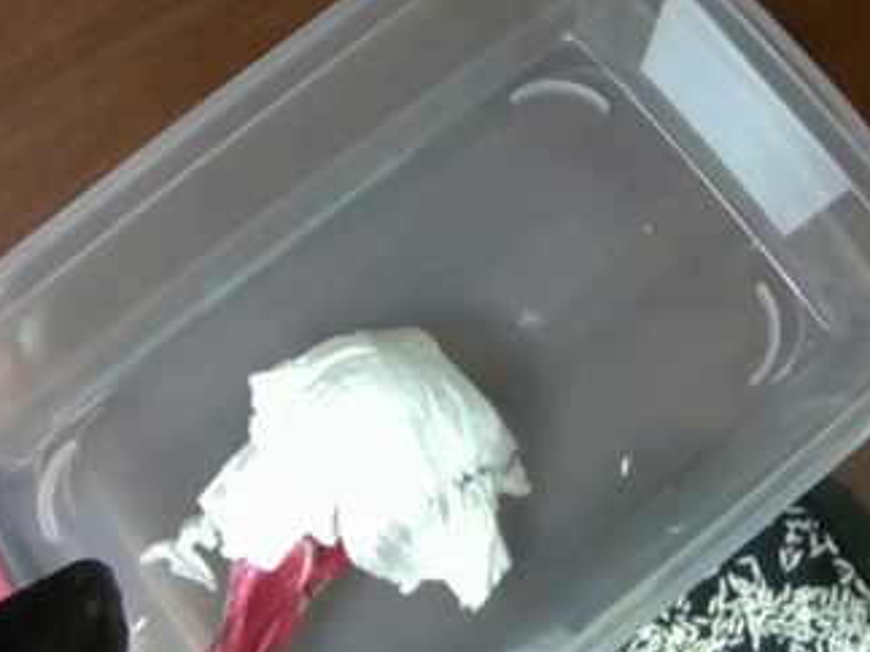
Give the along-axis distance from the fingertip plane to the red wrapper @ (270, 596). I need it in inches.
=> 6.1 inches
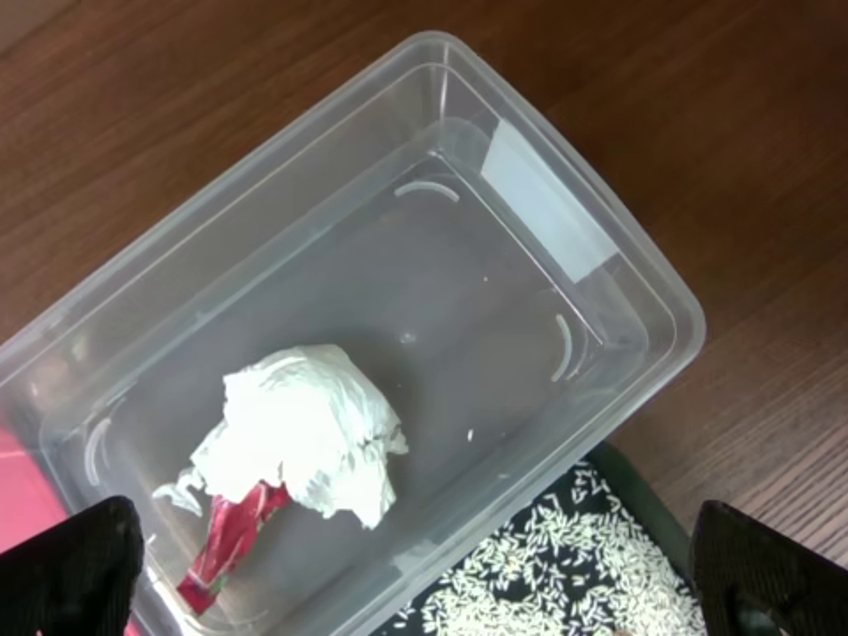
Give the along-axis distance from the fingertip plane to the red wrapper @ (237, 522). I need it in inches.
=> 6.1 inches
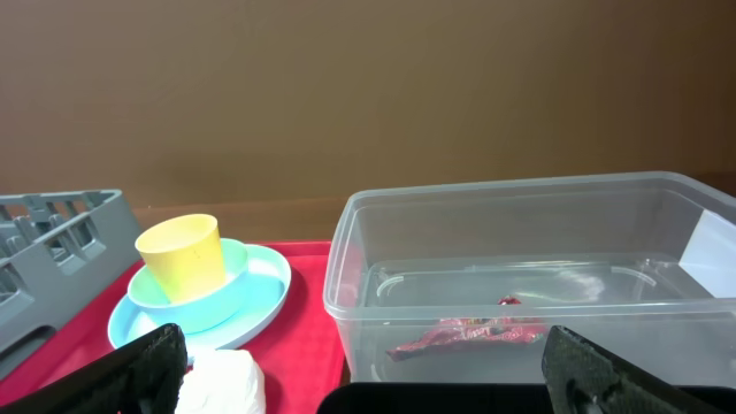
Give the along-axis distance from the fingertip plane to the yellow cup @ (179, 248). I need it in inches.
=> 8.5 inches
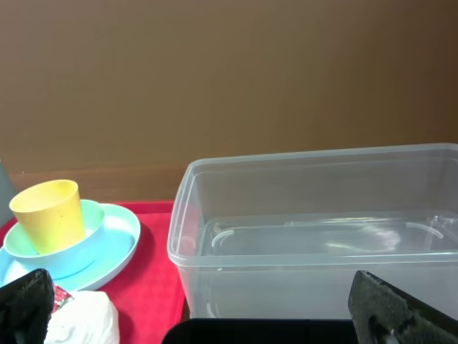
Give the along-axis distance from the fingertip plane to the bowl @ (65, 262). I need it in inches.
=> 7.6 inches
